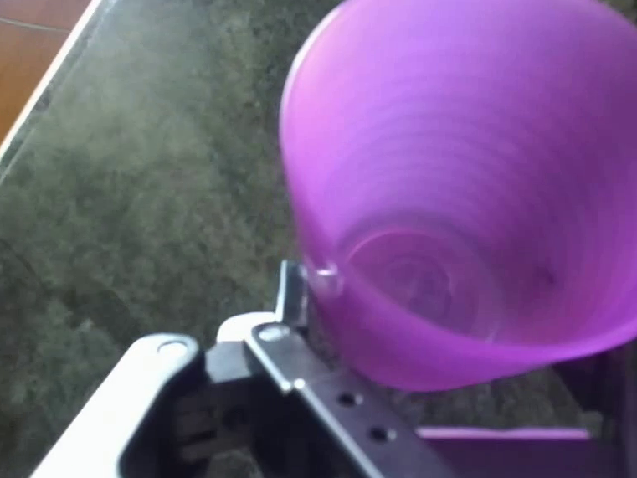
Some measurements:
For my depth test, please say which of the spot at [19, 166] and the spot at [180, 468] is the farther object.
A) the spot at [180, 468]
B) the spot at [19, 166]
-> B
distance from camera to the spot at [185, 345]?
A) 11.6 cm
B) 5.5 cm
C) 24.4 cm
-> A
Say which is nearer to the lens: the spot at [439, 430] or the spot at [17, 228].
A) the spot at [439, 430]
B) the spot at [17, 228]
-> A
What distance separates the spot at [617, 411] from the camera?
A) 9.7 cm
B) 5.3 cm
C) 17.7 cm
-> A
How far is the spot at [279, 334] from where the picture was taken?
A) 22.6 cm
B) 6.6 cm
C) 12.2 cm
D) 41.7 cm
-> C
